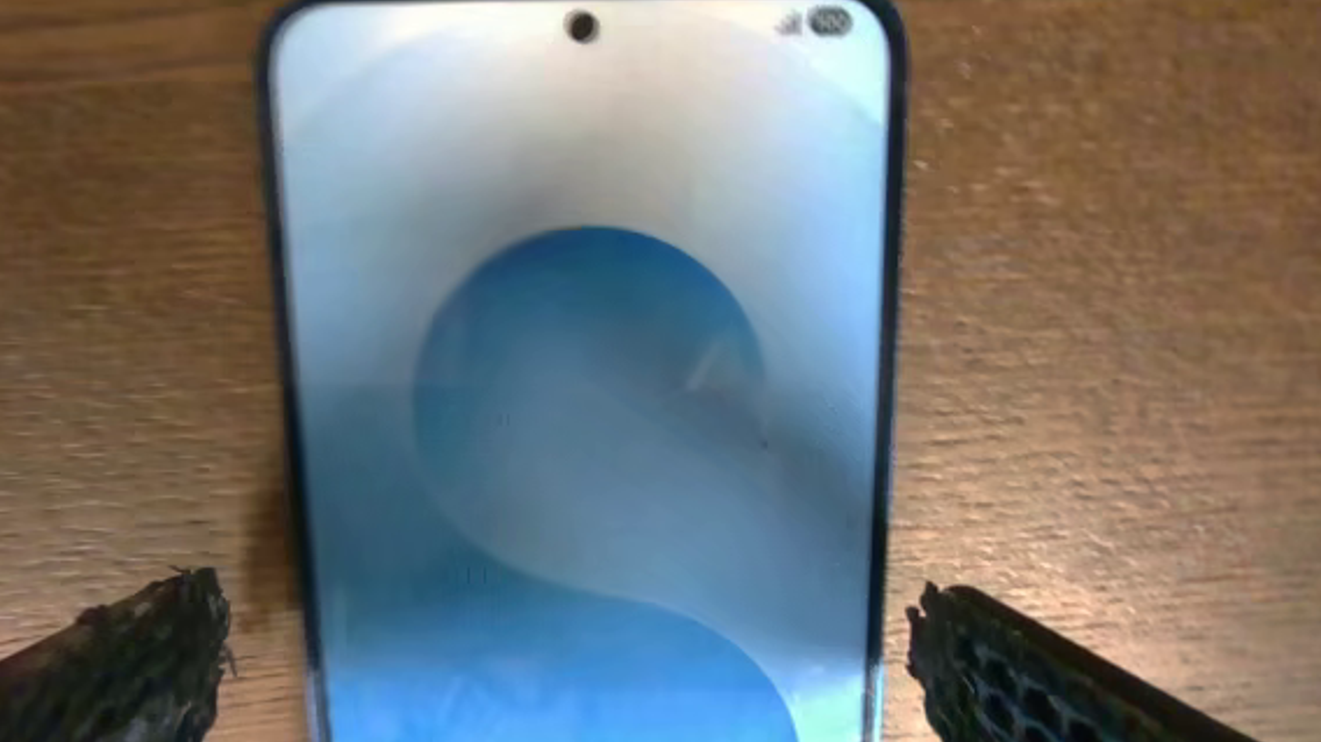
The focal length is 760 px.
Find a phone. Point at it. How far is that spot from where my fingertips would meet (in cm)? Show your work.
Where the fingertips would meet: at (575, 620), depth ≈ 9.5 cm
Phone: at (584, 163), depth ≈ 9.1 cm
Ahead = object depth - fingertip depth = 9.1 - 9.5 = -0.4 cm
Right of the fingertips ≈ 0.1 cm
Down from the fingertips ≈ -5.6 cm
Straight-line distance = sqrt(ahead^2 + right^2 + down^2) = sqrt((-0.4)^2 + 0.1^2 + (-5.6)^2) = 5.6 cm
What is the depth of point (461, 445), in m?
0.096
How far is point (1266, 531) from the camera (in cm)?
11.0
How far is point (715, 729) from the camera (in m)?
0.103
